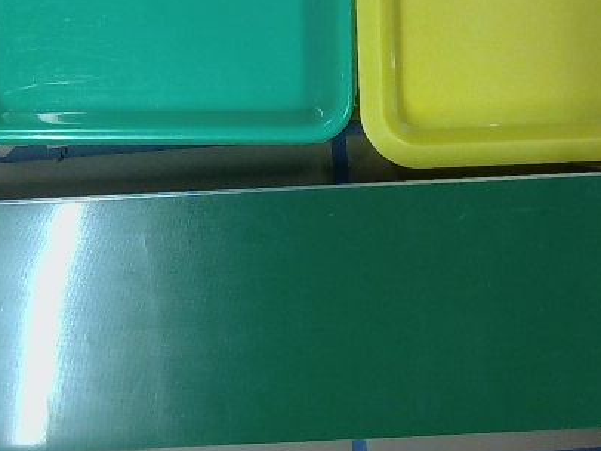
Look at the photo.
How far are the surface at x=493, y=329 and the surface at x=295, y=70 from each other?
(A) 8.0 inches
(B) 34.1 inches
(C) 16.5 inches
(D) 70.7 inches
Answer: A
How far are the surface at x=342, y=58 and the surface at x=407, y=228 from each other?
(A) 4.5 inches
(B) 2.5 inches
(C) 0.7 inches
(D) 1.3 inches
Answer: A
How far are the surface at x=317, y=389 and the surface at x=116, y=158 from each other?
(A) 12.7 inches
(B) 7.8 inches
Answer: B
Which of the two, the surface at x=59, y=68 or the surface at x=407, y=228, is further from the camera?
(A) the surface at x=407, y=228
(B) the surface at x=59, y=68
Answer: B
